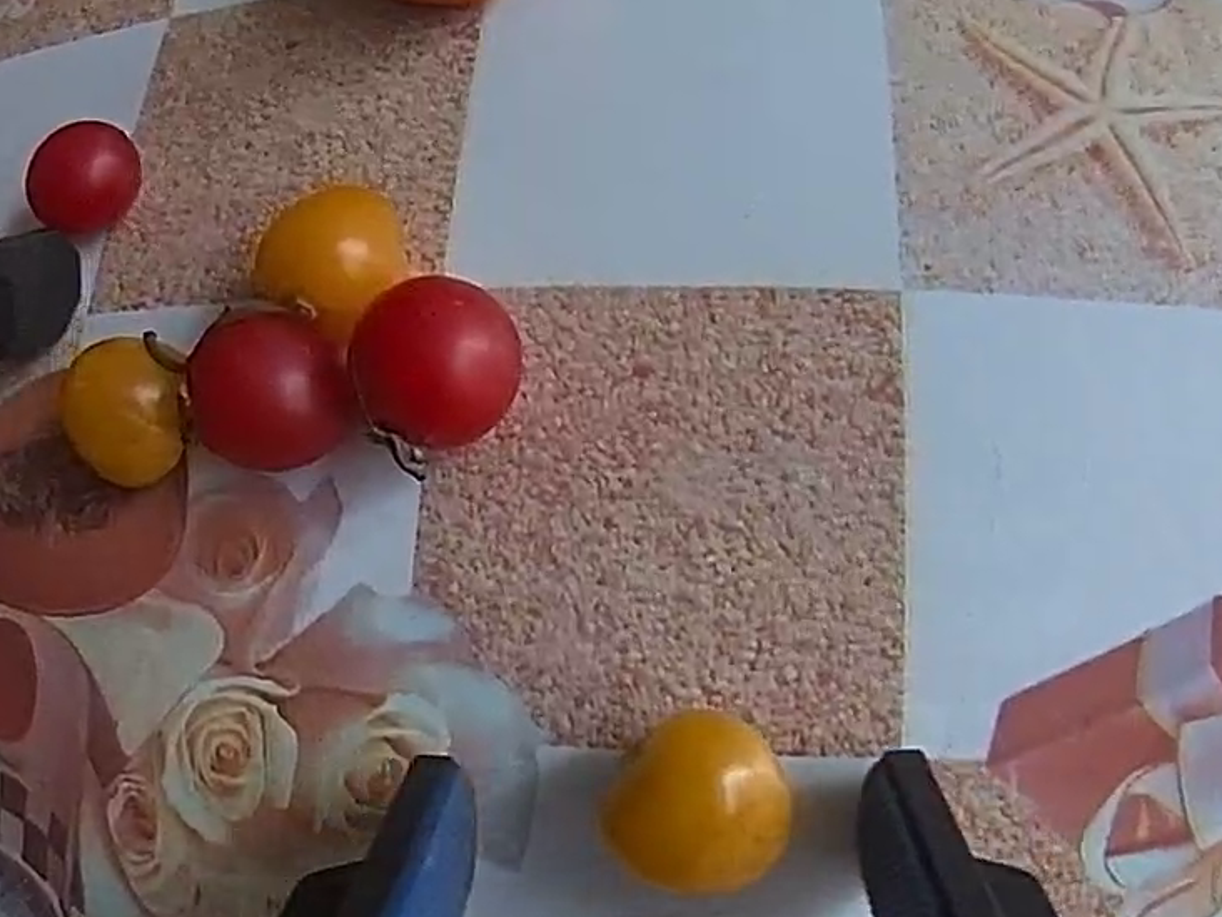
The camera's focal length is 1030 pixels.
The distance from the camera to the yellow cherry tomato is 109 millimeters.
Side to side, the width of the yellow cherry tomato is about 21 millimeters.
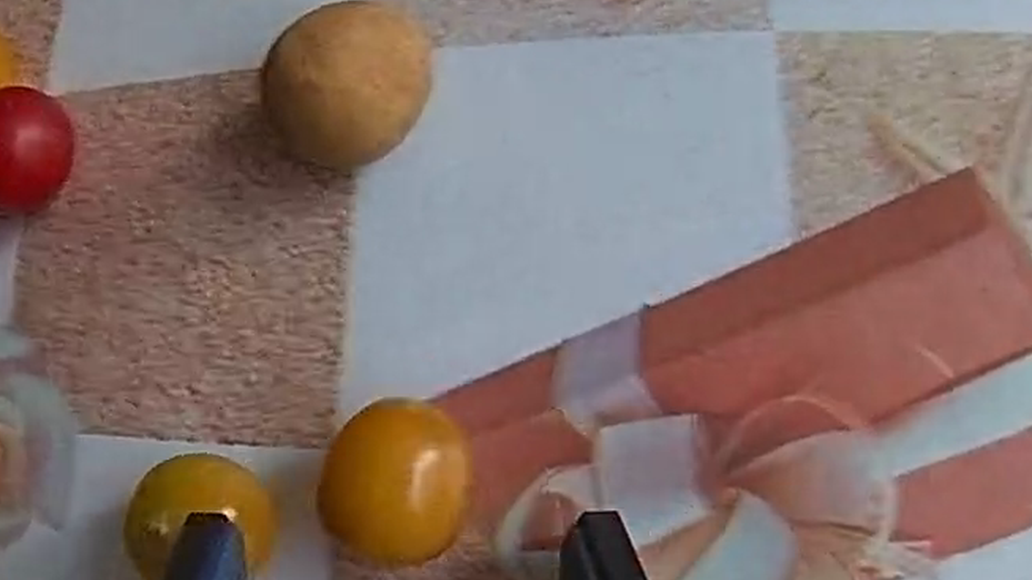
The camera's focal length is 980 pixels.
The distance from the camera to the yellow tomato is 124 millimeters.
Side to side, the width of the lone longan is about 23 millimeters.
